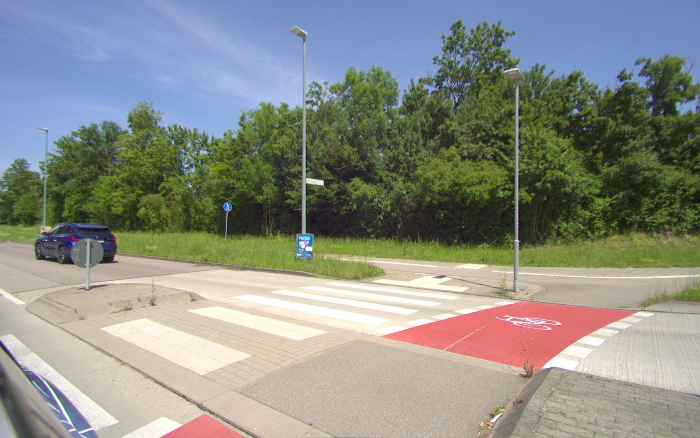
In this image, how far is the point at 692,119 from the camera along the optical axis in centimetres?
1818

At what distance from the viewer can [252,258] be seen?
14793mm

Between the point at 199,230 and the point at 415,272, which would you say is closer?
the point at 415,272

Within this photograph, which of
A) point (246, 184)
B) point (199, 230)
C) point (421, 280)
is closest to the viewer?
point (421, 280)

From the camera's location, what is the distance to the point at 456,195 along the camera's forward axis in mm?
18824

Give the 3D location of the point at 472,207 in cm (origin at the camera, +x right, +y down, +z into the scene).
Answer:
(689, -52, 1957)

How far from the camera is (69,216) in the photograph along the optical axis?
193ft

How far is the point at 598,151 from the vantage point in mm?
20804

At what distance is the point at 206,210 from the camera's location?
35294mm

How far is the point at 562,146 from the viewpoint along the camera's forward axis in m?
17.3

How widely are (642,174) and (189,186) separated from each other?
125 ft

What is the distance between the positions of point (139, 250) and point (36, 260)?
426 centimetres

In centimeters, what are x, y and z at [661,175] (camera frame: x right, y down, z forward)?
(1502, -197, 1722)

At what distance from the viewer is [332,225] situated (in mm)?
25648

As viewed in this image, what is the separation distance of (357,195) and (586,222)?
475 inches

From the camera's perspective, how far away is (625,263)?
44.7 feet

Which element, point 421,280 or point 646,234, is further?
point 646,234

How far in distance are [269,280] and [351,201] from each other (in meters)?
12.6

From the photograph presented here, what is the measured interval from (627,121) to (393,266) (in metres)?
14.9

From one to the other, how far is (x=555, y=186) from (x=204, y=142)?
132 feet

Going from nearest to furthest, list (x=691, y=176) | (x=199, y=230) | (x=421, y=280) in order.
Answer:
(x=421, y=280) → (x=691, y=176) → (x=199, y=230)

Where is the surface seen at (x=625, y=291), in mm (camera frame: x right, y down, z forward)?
(6608, 1691, 8561)
